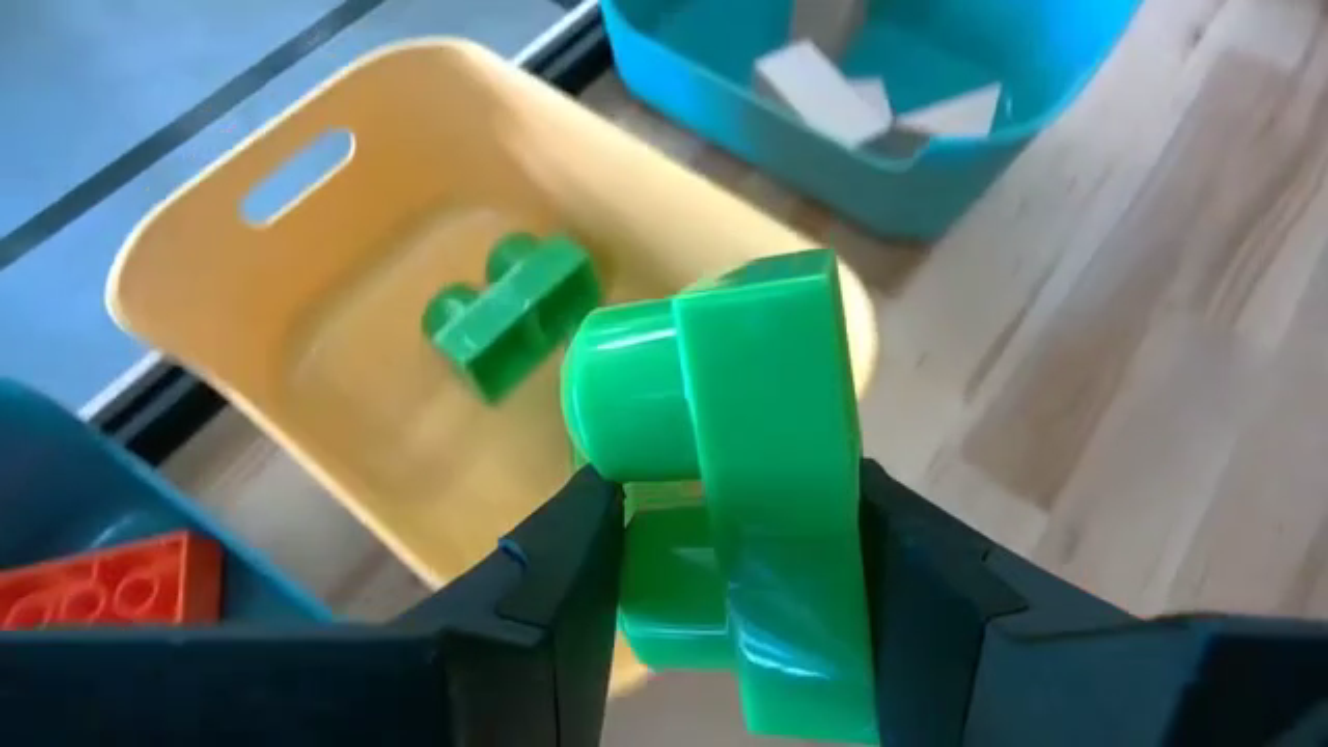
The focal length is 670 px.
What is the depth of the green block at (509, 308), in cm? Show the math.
Real span ~ 6.3 cm
Edges: (452, 362), (579, 245)
Span in pixels = sqrt((579 - 452)**2 + (362 - 245)**2) = 173 px
Depth = focal length * real span / span in pixels = 670 * 6.3 / 173 = 24.4 cm
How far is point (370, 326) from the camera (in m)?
0.273
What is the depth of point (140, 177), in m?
1.424
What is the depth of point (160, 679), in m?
0.034
